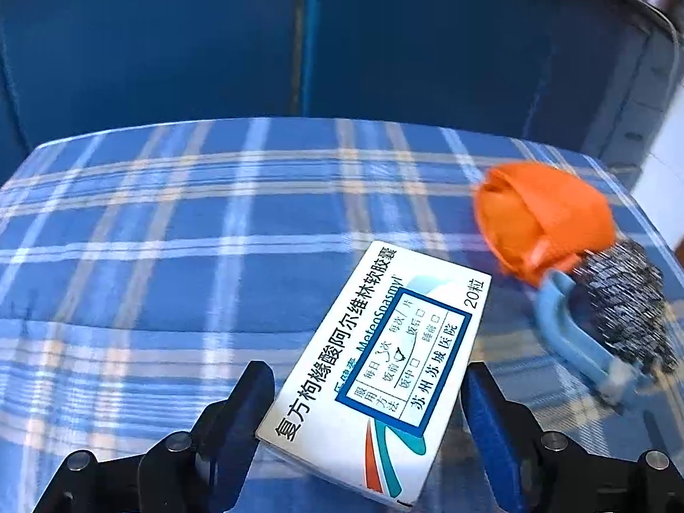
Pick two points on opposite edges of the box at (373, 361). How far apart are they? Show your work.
Physical size: about 4.9 cm
Endpoints: (313, 335), (456, 398)
Size in pixels = sqrt((456 - 313)^2 + (398 - 335)^2) = 156 px
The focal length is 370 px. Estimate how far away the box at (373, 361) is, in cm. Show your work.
Depth = focal length * physical size / size in pixels = 370 * 4.9 / 156 = 11.6 cm
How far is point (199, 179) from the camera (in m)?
0.21
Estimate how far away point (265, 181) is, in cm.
21.5
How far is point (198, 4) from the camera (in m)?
0.30
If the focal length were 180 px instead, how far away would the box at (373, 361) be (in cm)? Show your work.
Depth = focal length * physical size / size in pixels = 180 * 4.9 / 156 = 5.7 cm
